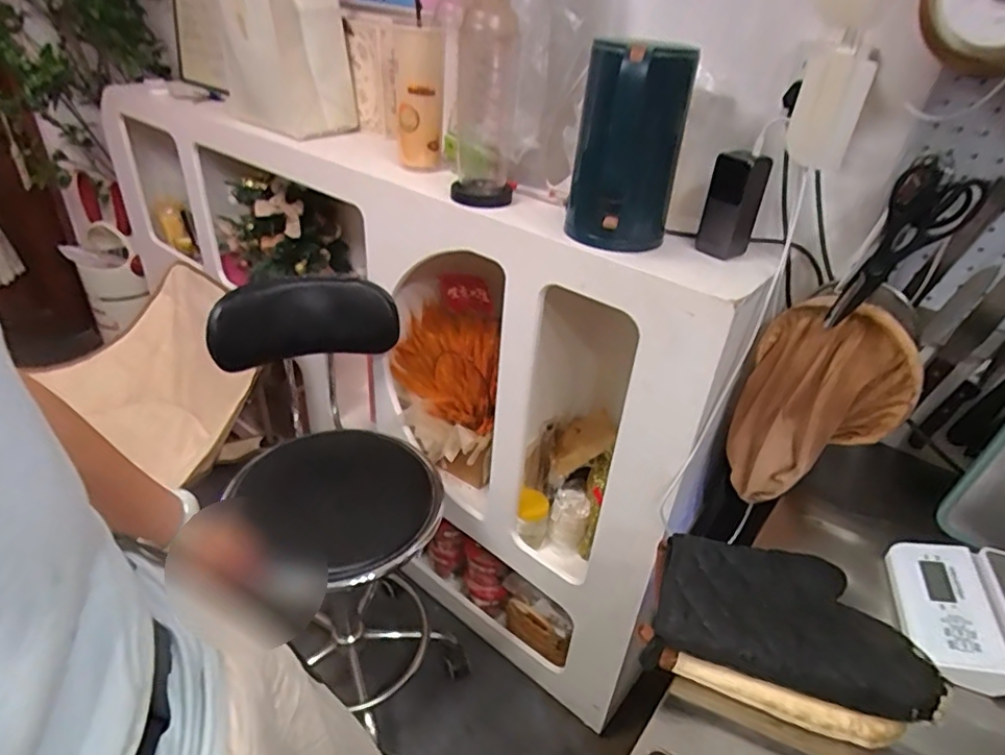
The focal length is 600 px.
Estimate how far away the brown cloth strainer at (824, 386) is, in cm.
74.5
